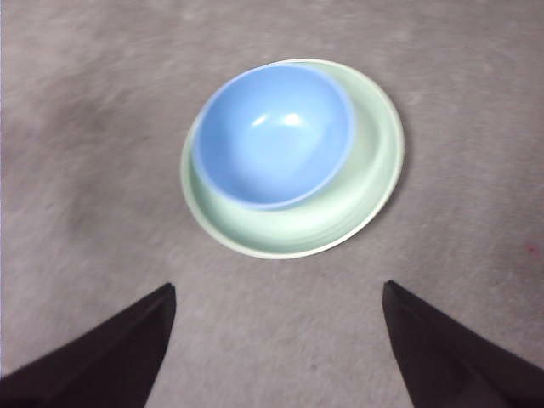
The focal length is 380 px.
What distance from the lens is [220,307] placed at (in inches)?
13.12

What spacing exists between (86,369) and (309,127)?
1.087ft

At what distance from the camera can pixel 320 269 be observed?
32.9 cm

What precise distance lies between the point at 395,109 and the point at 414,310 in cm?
30.7

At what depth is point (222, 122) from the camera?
367 mm

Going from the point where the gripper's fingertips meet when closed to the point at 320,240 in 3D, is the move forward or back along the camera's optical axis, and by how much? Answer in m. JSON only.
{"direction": "forward", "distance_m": 0.206}

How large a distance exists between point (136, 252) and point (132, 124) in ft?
0.483

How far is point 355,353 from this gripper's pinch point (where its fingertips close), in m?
0.206

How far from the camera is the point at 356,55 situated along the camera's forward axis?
404mm

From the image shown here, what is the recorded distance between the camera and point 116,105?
17.25 inches

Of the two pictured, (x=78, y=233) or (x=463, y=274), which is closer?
(x=463, y=274)

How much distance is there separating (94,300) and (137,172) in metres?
0.131

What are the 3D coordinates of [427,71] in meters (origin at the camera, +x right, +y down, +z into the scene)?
(0.146, -0.129, 0.380)

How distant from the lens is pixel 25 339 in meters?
0.356

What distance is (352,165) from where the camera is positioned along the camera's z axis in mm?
357

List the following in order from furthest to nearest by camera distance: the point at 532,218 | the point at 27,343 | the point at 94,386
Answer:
the point at 27,343 → the point at 532,218 → the point at 94,386

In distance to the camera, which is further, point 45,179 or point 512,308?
point 45,179

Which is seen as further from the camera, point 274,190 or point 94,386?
point 274,190

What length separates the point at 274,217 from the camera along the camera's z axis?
1.160 feet

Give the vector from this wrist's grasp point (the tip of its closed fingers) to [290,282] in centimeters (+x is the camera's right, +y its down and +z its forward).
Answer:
(0.9, 3.9, 20.7)

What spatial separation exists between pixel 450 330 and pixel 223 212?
0.287 meters

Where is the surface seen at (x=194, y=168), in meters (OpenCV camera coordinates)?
(-0.082, -0.033, 0.371)

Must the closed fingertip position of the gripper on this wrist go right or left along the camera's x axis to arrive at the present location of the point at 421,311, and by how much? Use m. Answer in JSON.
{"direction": "right", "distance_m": 0.036}

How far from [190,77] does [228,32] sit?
71 millimetres

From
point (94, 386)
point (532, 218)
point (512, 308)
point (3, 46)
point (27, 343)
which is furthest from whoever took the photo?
point (3, 46)

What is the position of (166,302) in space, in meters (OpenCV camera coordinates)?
(-0.033, 0.029, 0.113)

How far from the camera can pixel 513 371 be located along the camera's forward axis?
7.3cm
